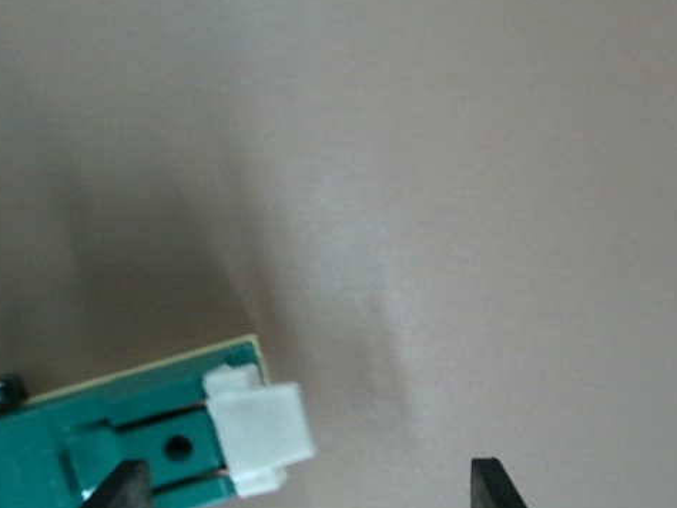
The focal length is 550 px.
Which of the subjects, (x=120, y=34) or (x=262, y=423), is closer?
(x=262, y=423)

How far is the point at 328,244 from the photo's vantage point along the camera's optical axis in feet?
0.724

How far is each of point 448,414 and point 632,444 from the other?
0.289 feet

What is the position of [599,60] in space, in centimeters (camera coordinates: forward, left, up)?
(23.7, -11.2, 8.3)

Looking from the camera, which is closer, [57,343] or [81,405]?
[81,405]

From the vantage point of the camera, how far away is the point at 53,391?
8.11 inches

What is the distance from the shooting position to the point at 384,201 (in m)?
0.224

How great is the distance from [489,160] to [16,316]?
0.194 meters

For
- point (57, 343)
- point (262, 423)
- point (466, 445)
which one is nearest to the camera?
point (262, 423)

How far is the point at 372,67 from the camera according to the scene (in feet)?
0.732

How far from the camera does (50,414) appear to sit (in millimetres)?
178

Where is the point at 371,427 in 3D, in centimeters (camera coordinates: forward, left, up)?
(22.3, -1.4, -7.1)

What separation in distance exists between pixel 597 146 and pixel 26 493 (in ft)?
0.834

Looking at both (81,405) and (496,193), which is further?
(496,193)

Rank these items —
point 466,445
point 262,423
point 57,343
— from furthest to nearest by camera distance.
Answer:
point 466,445 > point 57,343 > point 262,423

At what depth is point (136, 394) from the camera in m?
0.169

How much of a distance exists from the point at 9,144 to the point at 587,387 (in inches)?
9.93

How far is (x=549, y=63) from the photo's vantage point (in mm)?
233

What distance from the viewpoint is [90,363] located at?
0.208m

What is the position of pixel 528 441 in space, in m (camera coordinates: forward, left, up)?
(0.233, -0.082, -0.081)

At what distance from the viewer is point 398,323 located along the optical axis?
0.225 m

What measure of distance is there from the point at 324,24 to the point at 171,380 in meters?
0.146

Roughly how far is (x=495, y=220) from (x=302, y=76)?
97 mm
